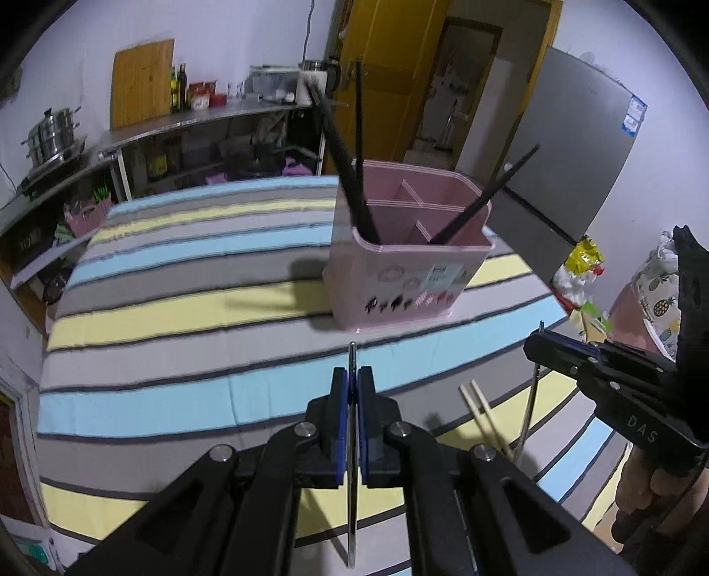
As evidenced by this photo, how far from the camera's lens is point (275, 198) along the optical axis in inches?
16.94

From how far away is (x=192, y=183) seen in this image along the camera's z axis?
3.950 ft

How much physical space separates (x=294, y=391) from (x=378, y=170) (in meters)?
0.219

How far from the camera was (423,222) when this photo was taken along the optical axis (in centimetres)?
24.6

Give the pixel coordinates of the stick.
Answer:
(530,412)

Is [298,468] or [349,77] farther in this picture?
[349,77]

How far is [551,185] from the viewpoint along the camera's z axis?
834mm

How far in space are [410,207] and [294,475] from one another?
22.6 cm

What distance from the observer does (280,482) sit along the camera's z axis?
5.7 cm

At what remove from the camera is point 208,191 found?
1.421ft

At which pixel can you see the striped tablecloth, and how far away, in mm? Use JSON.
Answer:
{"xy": [177, 320], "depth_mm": 240}

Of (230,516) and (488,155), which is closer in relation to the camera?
(230,516)

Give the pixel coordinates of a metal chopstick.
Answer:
(351,478)

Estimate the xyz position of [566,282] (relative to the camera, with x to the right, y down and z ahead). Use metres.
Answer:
(1.080, -0.112, 1.052)

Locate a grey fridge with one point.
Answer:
(571, 147)

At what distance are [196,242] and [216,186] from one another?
8.05 inches

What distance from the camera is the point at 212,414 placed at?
0.193m

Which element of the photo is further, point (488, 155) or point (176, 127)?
point (488, 155)

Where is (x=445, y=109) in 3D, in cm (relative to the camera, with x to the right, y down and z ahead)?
(134.7, -277.3, 297.7)

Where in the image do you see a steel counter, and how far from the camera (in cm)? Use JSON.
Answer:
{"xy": [200, 119], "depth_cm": 74.8}

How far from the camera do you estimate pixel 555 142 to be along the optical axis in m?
0.721

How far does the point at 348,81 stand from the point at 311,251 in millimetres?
1394

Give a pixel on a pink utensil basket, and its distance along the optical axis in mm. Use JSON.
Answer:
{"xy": [410, 261], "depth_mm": 217}
